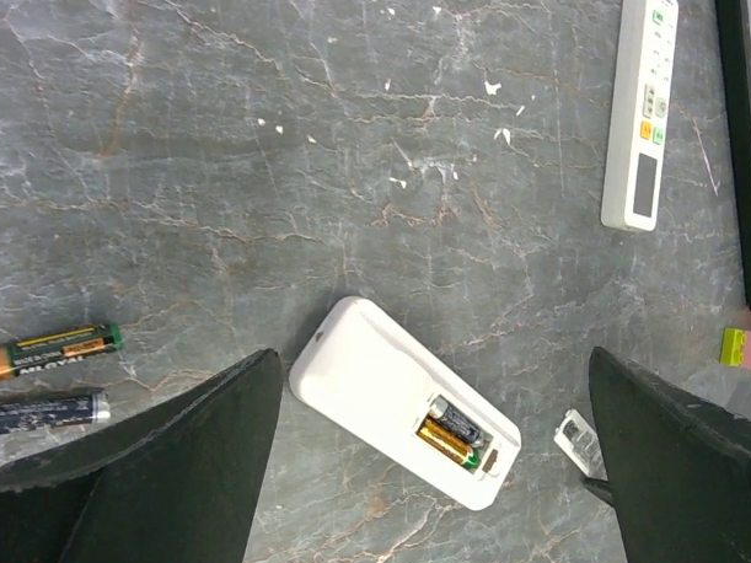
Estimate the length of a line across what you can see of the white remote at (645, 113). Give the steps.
True size ≈ 3.6 cm
Edge pixels: (612, 110), (667, 116)
Size in the image = √((667 - 612)² + (116 - 110)²) = 55 px
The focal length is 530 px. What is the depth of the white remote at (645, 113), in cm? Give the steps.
Depth = focal length · true size / size in the image = 530 · 3.6 / 55 = 34.7 cm
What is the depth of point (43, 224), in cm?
16.4
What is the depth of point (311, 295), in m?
0.22
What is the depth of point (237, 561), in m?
0.12
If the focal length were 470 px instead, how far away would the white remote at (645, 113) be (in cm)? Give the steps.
Depth = focal length · true size / size in the image = 470 · 3.6 / 55 = 30.8 cm
